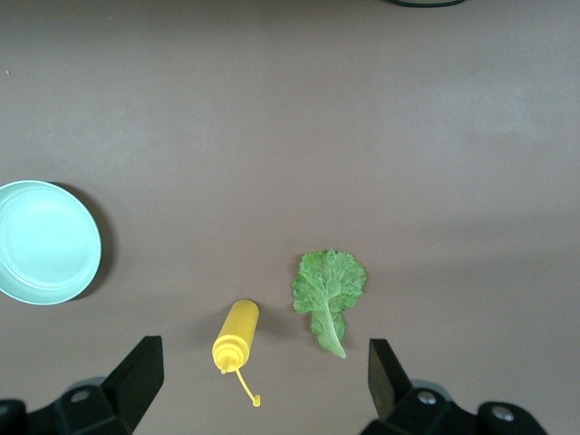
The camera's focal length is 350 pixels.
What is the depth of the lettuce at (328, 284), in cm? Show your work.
Physical span ≈ 14.0 cm
Edge pixels: (315, 334), (337, 251)
Apparent span = √((337 - 315)² + (334 - 251)²) = 86 px
Depth = focal length × physical span / apparent span = 350 × 14.0 / 86 = 57.0 cm
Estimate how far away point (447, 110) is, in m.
0.530
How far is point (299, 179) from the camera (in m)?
0.547
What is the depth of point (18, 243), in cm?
56.1
